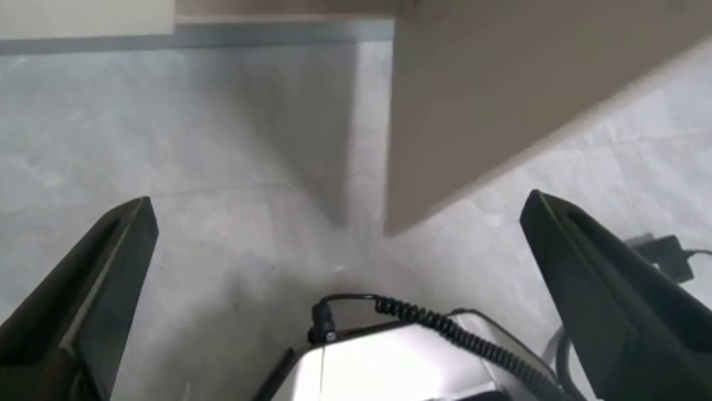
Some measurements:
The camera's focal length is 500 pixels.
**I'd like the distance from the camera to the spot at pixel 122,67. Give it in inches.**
Maybe 31.0 in.

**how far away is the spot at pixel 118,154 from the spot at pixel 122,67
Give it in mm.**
approx 151 mm

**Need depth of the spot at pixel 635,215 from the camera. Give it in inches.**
It's about 42.8 in away.

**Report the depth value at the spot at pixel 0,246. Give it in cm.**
About 64.9 cm from the camera.

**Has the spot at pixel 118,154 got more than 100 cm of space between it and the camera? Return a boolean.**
False

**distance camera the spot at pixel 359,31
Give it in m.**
Roughly 0.885 m.

